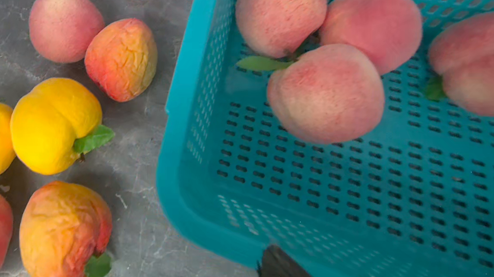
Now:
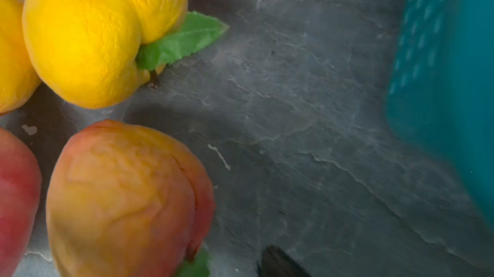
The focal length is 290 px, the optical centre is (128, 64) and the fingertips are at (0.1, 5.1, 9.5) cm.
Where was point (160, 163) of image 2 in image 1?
[81, 203]
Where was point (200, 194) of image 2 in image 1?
[102, 220]
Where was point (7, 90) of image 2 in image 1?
out of view
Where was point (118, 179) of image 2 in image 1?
[59, 212]
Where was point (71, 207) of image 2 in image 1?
[33, 228]
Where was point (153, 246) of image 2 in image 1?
[75, 245]
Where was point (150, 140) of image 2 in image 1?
[78, 191]
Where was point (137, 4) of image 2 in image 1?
[73, 121]
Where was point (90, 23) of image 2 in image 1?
[48, 132]
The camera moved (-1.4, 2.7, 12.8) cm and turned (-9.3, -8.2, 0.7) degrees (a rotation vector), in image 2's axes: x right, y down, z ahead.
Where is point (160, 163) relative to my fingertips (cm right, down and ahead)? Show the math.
In image 1: (81, 203)
Lens distortion: small
With the camera's turn undone = (81, 203) rotated by (9.3, 8.2, -0.7) degrees = (126, 148)
Shift in x = 126 - 160 = -34 px
Pixels from centre = 126 - 128 = -2 px
Depth = (focal length * move right - pixels from centre * move ahead) / shift = (290 * (-1.4) - (-2) * 12.8) / (-34) = (-406 - (-25.6)) / (-34) = -380.4 / (-34) = 11.2 cm
Right of the camera ≈ 1.2 cm
Down from the camera ≈ 3.6 cm
From the fingertips = (right, down, depth) - fingertips = (1.2, 3.6, 11.2) - (0.1, 5.1, 9.5) = (1.1, -1.5, 1.7) cm
Between the fingers? no
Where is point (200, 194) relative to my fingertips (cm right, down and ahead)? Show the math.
In image 1: (102, 220)
Lens distortion: small
With the camera's turn undone = (102, 220) rotated by (9.3, 8.2, -0.7) degrees = (146, 163)
Shift in x = 146 - 200 = -54 px
Pixels from centre = 146 - 128 = 18 px
Depth = (focal length * move right - pixels from centre * move ahead) / shift = (290 * (-1.4) - 18 * 12.8) / (-54) = (-406 - 230.4) / (-54) = -636.4 / (-54) = 11.8 cm
Right of the camera ≈ 2.9 cm
Down from the camera ≈ 4.9 cm
From the fingertips = (right, down, depth) - fingertips = (2.9, 4.9, 11.8) - (0.1, 5.1, 9.5) = (2.8, -0.2, 2.3) cm
Between the fingers? no
